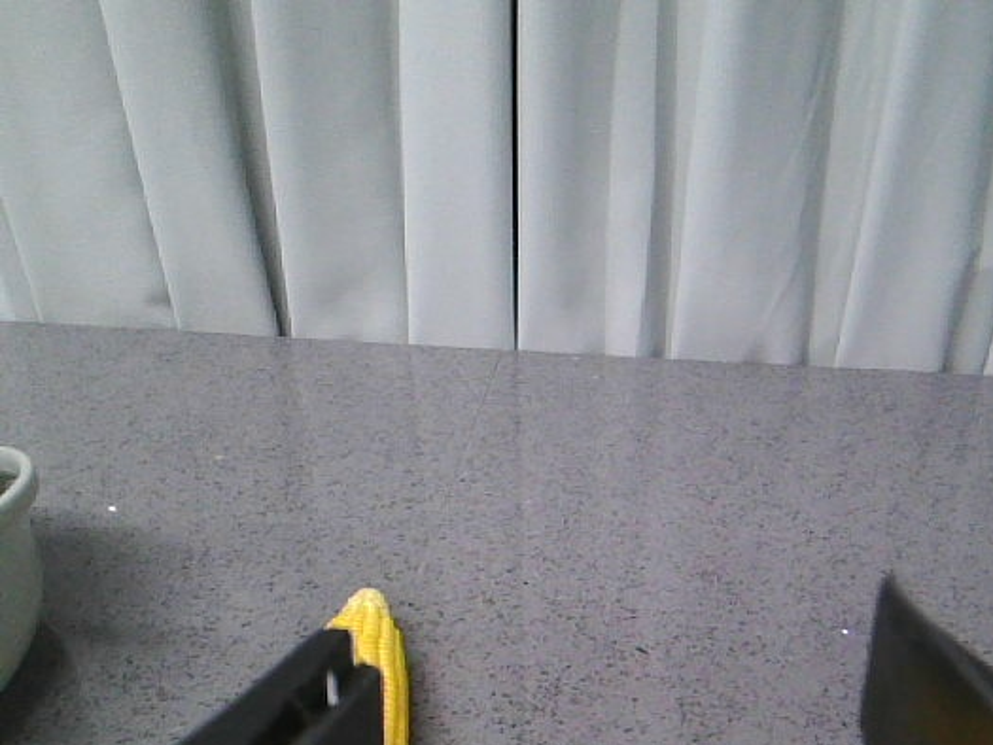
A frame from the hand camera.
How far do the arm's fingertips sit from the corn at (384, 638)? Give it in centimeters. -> 32 cm
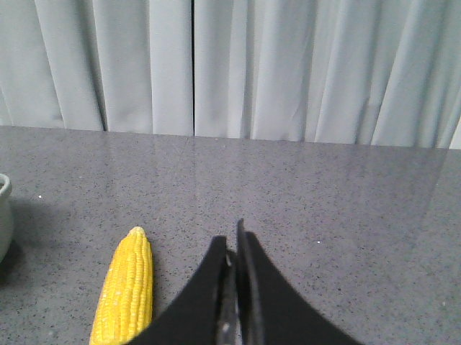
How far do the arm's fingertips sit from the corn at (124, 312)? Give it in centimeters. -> 25 cm
